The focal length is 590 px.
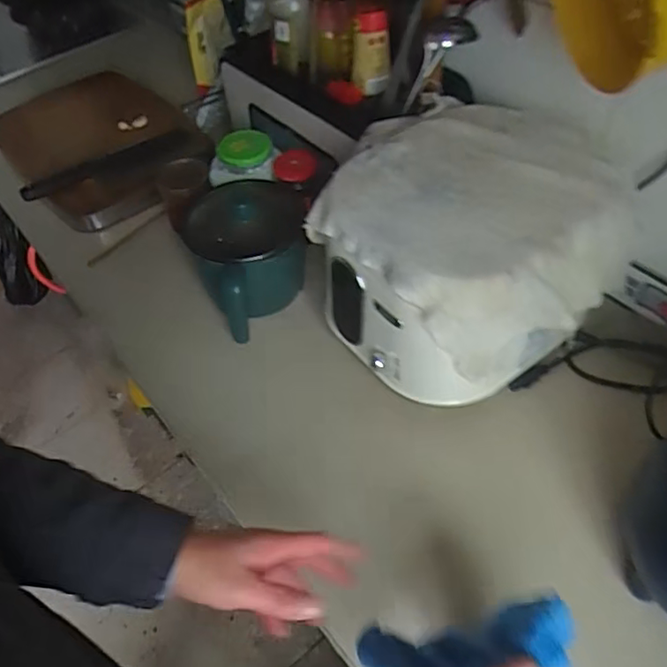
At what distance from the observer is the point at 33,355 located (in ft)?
6.13

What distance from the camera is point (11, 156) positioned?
1105 millimetres

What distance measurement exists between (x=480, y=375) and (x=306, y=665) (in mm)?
883

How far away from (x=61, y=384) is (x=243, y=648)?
1052mm

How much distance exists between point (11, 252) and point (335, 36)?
4.680ft

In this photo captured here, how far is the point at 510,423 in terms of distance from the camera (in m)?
0.73

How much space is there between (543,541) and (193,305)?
666 mm

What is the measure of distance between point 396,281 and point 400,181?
5.11 inches

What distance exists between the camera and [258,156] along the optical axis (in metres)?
0.83

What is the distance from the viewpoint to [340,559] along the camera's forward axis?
47.4 cm

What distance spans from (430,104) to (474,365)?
0.33 m

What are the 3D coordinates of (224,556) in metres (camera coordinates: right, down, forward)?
(-0.079, 0.161, 0.415)

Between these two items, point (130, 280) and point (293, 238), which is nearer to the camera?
point (293, 238)

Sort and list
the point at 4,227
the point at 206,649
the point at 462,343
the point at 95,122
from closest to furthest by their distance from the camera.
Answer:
the point at 462,343
the point at 95,122
the point at 206,649
the point at 4,227

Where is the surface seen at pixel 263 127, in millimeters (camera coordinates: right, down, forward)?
(-107, -313, 903)

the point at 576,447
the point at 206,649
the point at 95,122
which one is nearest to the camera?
the point at 576,447

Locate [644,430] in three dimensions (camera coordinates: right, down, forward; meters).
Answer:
(0.354, 0.111, 0.677)

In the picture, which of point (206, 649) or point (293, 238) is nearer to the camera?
point (293, 238)

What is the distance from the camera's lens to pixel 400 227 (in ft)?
1.95

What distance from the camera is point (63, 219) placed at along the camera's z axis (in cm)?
97.8

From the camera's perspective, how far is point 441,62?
0.74 metres

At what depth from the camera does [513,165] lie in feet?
2.06

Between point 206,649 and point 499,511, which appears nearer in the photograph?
point 499,511
